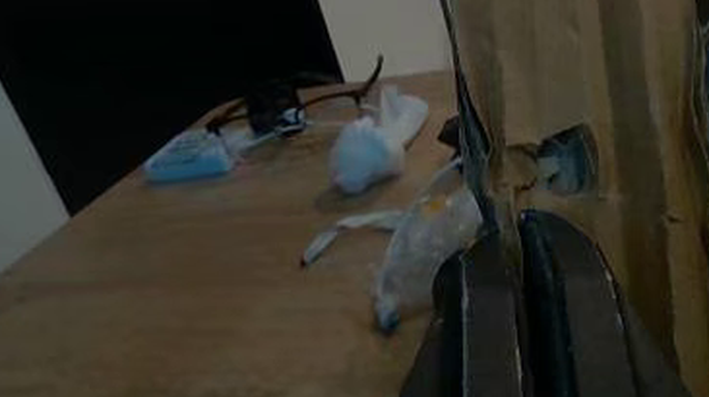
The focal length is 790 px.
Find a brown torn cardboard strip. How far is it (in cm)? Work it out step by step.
Position in the image: (578, 35)
Edge pixels: (491, 166), (705, 129)
Apparent size = sqrt((705 - 491)**2 + (166 - 129)**2) = 217 px
Physical size ~ 3.6 cm
Depth = focal length * physical size / apparent size = 790 * 3.6 / 217 = 13.1 cm
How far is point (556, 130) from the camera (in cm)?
13.2
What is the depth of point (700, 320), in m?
0.12
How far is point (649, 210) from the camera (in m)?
0.13
